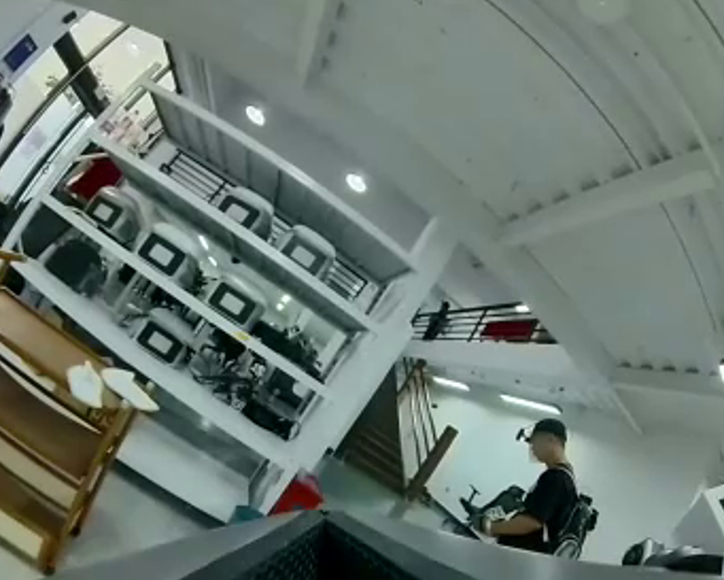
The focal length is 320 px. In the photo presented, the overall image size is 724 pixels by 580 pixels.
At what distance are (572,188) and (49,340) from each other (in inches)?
107.29

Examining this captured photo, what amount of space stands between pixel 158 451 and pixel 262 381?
4401mm

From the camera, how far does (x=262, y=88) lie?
2273 millimetres

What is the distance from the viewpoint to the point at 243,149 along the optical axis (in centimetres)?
173.9

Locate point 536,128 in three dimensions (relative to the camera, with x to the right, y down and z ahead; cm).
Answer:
(102.9, -97.7, 180.0)

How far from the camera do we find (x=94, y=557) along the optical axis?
25.84 inches

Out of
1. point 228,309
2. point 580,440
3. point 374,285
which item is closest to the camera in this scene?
point 228,309

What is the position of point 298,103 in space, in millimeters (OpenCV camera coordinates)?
(-439, -1424, 2318)

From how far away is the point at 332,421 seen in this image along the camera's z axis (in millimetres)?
1875

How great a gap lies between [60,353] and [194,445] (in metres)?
1.397

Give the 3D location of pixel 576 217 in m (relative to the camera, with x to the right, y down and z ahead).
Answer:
(1.324, -0.485, 1.886)

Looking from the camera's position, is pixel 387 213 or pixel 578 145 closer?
pixel 578 145

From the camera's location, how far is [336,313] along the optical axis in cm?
196.5

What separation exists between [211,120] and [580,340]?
3442mm

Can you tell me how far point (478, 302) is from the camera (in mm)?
6401

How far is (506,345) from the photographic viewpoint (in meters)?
4.886

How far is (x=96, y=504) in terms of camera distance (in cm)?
91.1

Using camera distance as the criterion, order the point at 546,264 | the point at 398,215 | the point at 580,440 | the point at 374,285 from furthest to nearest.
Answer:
1. the point at 398,215
2. the point at 580,440
3. the point at 546,264
4. the point at 374,285

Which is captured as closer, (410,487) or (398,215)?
(410,487)

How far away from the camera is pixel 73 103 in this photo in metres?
3.882

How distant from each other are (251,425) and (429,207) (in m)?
2.007

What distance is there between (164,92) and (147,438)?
1966mm

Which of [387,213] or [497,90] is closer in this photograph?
[497,90]
